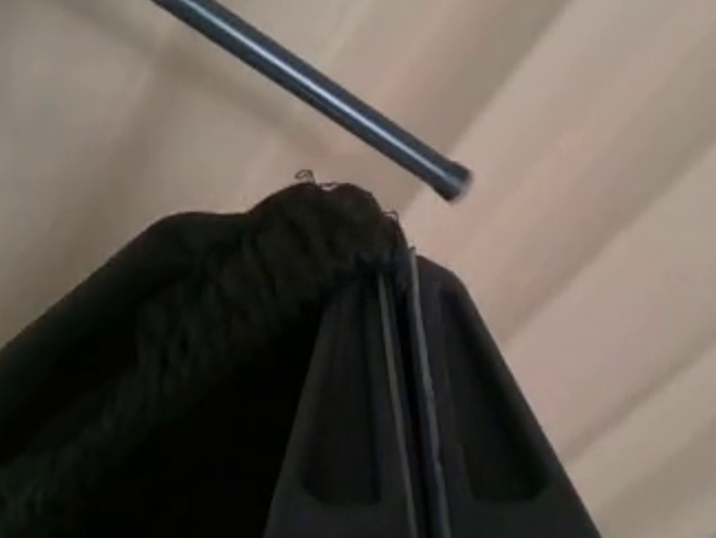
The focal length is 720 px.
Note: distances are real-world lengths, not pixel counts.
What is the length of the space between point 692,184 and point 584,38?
0.18 meters

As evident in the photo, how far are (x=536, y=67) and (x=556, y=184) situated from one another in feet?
0.37

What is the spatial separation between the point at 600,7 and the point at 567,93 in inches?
2.81

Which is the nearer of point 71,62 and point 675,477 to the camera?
point 71,62

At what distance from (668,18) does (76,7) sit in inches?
18.99

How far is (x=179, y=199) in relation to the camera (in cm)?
70.1

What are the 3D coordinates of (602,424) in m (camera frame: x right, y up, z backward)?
(0.281, -0.179, -0.820)

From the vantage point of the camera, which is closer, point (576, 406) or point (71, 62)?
point (71, 62)

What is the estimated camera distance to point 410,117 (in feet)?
2.15

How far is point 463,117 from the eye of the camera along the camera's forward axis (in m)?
0.65

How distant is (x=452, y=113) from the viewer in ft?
2.12

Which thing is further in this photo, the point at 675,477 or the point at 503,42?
the point at 675,477

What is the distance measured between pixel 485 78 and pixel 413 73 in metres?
0.06

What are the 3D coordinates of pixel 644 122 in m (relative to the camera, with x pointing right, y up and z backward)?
(0.251, 0.128, -0.640)

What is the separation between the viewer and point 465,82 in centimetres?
63.4

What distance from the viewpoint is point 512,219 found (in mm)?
690

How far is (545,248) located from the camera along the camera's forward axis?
70.6 cm

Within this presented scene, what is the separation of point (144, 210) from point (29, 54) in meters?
0.17

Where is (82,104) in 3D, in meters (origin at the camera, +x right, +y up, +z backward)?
(-0.251, 0.149, -0.658)

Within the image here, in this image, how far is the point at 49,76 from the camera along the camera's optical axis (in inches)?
24.73

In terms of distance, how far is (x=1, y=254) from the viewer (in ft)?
2.44
